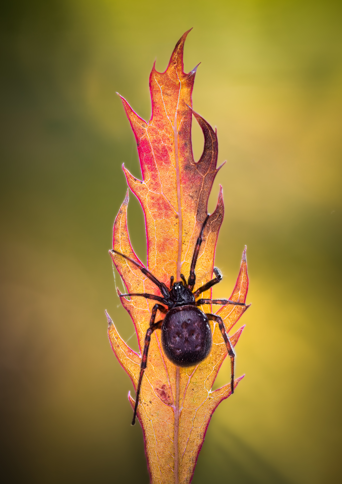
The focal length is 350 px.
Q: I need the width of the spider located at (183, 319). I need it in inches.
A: 0.4
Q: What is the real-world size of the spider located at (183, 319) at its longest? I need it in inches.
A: 0.7
